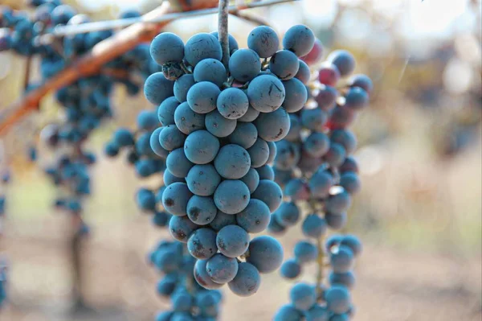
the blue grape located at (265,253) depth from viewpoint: 301 mm.
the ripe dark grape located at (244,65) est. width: 13 mm.
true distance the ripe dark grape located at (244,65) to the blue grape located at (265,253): 77 mm.
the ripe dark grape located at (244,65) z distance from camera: 288 mm.
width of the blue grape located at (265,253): 15 mm.
